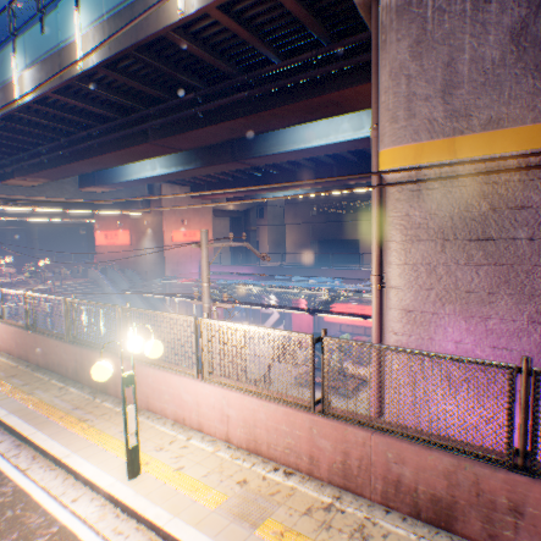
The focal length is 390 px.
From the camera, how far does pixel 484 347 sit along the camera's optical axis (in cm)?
585

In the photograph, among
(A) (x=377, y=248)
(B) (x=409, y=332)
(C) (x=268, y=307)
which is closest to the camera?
(B) (x=409, y=332)

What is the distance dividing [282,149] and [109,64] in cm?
855

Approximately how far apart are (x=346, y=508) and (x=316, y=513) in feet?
1.36

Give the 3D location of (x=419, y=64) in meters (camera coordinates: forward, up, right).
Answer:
(6.05, 3.16, 2.28)

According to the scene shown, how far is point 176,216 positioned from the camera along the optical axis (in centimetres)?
3819

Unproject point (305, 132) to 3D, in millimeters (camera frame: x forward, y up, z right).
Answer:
(18304, 6412, 1641)

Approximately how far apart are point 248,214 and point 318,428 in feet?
144

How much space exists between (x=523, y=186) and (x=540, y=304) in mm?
1650

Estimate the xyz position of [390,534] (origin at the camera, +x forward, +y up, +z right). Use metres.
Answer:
(4.78, -3.26, 1.48)

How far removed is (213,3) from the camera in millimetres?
9469

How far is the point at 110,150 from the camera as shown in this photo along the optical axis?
18.5m

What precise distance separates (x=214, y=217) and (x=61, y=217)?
17.3 m

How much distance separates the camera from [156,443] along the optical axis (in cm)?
706

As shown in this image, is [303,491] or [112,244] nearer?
[303,491]

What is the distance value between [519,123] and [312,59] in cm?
775

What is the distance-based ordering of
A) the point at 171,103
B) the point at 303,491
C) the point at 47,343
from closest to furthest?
the point at 303,491 → the point at 47,343 → the point at 171,103

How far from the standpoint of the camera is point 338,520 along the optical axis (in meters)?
5.03

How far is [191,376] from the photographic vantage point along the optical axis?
7323 millimetres

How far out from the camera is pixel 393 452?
5.09 meters

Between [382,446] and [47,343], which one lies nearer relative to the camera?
[382,446]

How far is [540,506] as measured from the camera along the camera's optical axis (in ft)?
13.6

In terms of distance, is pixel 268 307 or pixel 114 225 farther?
pixel 114 225
